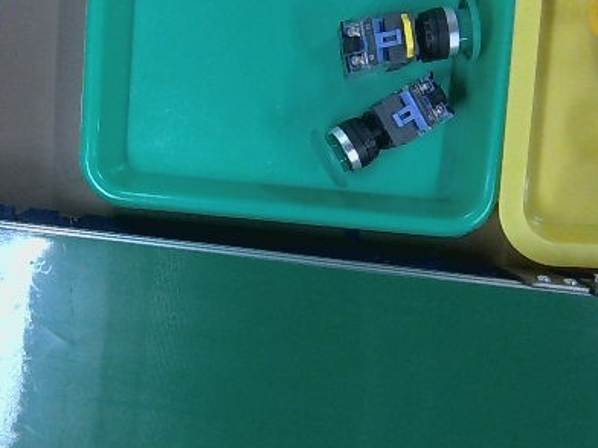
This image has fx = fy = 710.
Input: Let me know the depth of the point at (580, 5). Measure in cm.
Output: Depth: 44.2 cm.
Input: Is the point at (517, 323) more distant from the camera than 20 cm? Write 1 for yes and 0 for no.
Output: 1
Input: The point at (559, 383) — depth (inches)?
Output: Around 15.6 in.
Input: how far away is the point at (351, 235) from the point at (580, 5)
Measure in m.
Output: Best guess: 0.195 m.
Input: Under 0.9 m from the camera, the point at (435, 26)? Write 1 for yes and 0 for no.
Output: 1
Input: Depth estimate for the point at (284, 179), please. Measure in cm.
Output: Maybe 45.1 cm.
